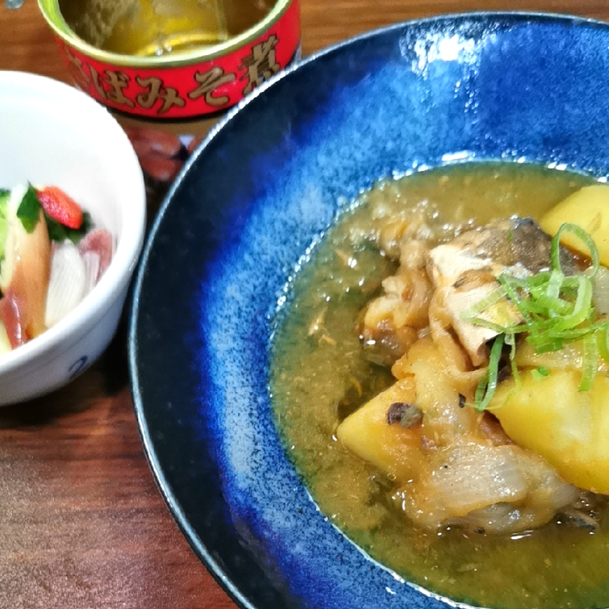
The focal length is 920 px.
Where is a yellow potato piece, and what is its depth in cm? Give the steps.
Location: (383, 435)
Endpoints: (379, 395), (388, 475)
Span in the image = √((388 - 379)² + (475 - 395)²) = 81 px
Real span ≈ 2.1 cm
Depth = focal length · real span / span in the image = 920 · 2.1 / 81 = 23.9 cm
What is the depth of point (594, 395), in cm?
22.4
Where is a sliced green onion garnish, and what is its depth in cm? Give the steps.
Location: (546, 317)
Endpoints: (475, 406), (598, 251)
Span in the image = √((598 - 475)² + (406 - 251)²) = 198 px
Real span ≈ 5.0 cm
Depth = focal length · real span / span in the image = 920 · 5.0 / 198 = 23.2 cm
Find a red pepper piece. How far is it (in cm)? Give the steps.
Location: (61, 206)
Endpoints: (42, 189), (81, 225)
Span in the image = √((81 - 42)² + (225 - 189)²) = 53 px
Real span ≈ 1.5 cm
Depth = focal length · real span / span in the image = 920 · 1.5 / 53 = 26.0 cm
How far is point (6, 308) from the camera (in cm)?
24.0
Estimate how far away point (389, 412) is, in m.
0.237
